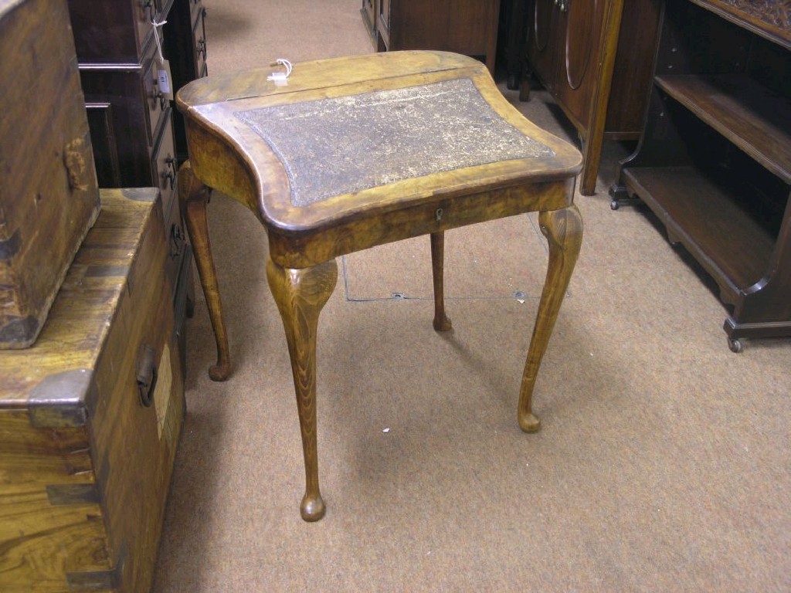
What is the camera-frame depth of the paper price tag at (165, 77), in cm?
173.3
